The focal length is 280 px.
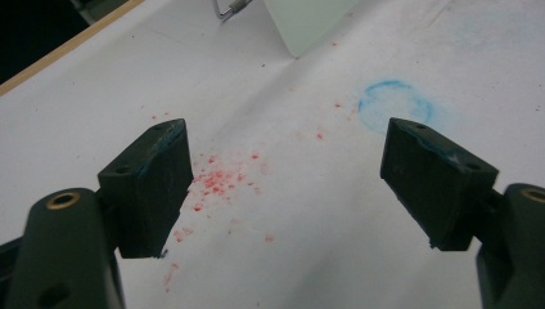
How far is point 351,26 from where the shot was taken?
0.24 m

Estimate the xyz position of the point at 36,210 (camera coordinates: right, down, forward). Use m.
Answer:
(-0.058, 0.014, 0.068)

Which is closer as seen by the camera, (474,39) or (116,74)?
(474,39)

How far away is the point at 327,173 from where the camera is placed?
0.17 meters

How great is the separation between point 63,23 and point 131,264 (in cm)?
163.1

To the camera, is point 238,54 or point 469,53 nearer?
point 469,53

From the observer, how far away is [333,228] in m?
0.15

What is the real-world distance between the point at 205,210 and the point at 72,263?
0.12 m

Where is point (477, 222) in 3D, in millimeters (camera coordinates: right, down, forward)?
(58, 19, 78)

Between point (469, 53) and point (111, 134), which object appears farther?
point (111, 134)

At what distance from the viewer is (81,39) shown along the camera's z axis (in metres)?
0.37

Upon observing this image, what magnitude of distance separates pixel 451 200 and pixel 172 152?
0.287 ft

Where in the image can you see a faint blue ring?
[393,102]

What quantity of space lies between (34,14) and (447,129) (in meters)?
1.71

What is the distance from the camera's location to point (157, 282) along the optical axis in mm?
156

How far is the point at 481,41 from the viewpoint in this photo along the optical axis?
19.7 centimetres

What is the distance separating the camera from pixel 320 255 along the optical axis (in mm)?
143

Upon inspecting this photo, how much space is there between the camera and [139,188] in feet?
0.24
